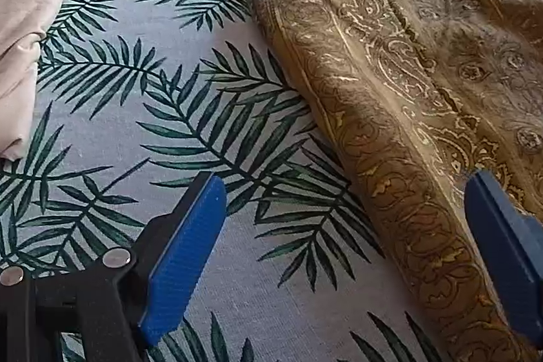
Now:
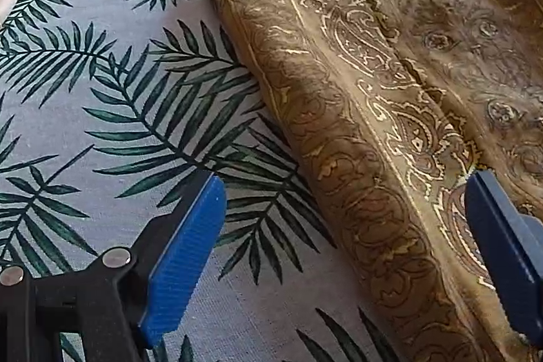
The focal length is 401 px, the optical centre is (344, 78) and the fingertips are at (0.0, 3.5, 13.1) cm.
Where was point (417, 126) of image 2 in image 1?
[455, 150]
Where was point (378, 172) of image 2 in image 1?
[428, 190]
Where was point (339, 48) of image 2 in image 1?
[383, 76]
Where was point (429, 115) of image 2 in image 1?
[465, 141]
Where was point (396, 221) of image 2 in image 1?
[444, 232]
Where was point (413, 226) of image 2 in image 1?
[459, 237]
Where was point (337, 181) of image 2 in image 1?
[391, 197]
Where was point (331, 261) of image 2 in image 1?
[381, 269]
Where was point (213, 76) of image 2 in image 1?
[264, 98]
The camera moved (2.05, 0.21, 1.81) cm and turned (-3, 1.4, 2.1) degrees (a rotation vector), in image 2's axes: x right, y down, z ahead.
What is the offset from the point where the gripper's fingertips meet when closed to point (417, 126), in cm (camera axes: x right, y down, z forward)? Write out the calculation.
In image 1: (455, 150)
Lens distortion: too large to triangulate
Depth ≈ 19.2 cm
Right of the camera = (x - centre x) * depth / focal length = (417 - 344) * 19.2 / 401 = 3.5 cm
Down from the camera = (y - centre y) * depth / focal length = (126 - 78) * 19.2 / 401 = 2.3 cm
From the fingertips = (right, down, depth) - fingertips = (3.5, 2.3, 19.2) - (0.0, 3.5, 13.1) = (3.5, -1.2, 6.1) cm
Is that point where the fingertips would close? no
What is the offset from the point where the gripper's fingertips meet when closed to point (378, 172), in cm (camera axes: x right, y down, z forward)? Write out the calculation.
In image 1: (428, 190)
Lens distortion: too large to triangulate
Depth ≈ 15.2 cm
Right of the camera ≈ 1.4 cm
Down from the camera ≈ 3.7 cm
From the fingertips = (right, down, depth) - fingertips = (1.4, 3.7, 15.2) - (0.0, 3.5, 13.1) = (1.4, 0.2, 2.1) cm
Is that point where the fingertips would close? no
